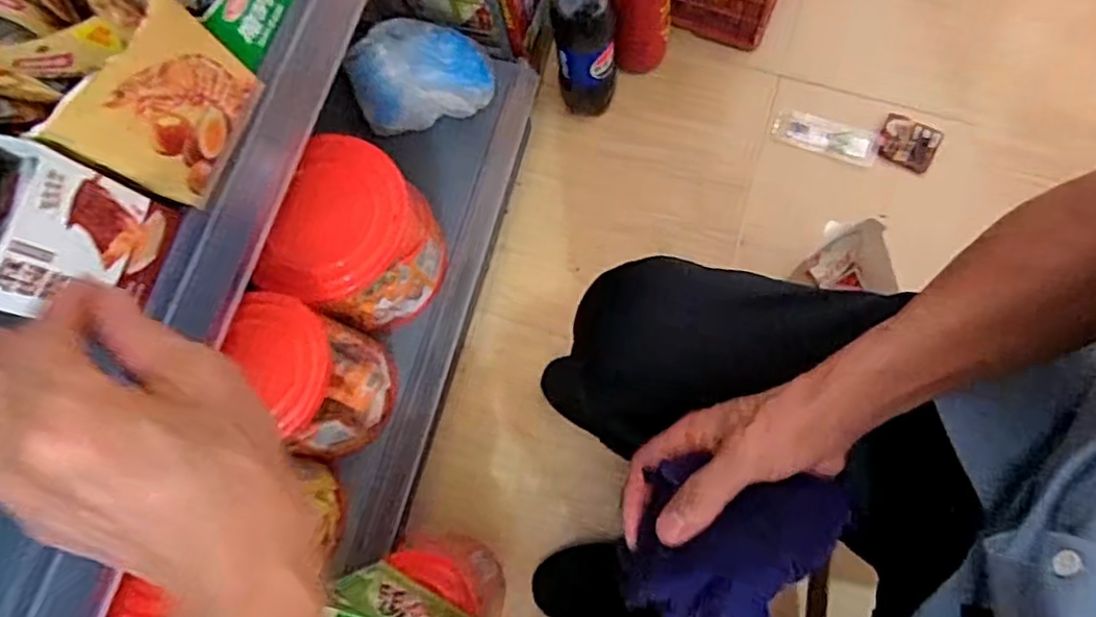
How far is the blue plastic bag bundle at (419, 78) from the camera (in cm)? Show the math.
Edge pixels: (346, 77), (495, 77)
Physical span ≈ 18.8 cm
Span in pixels = 495 − 346 = 149 px
Focal length ≈ 670 px
Depth = focal length × physical span ÷ span in pixels = 670 × 18.8 ÷ 149 = 84.5 cm
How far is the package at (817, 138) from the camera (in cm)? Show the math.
Edge pixels: (772, 124), (876, 151)
Physical span ≈ 16.6 cm
Span in pixels = √((876 − 772)² + (151 − 124)²) = 107 px
Depth = focal length × physical span ÷ span in pixels = 670 × 16.6 ÷ 107 = 103.9 cm
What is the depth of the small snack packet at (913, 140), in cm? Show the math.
Edge pixels: (878, 130), (935, 157)
Physical span ≈ 9.7 cm
Span in pixels = √((935 − 878)² + (157 − 130)²) = 63 px
Depth = focal length × physical span ÷ span in pixels = 670 × 9.7 ÷ 63 = 103.2 cm
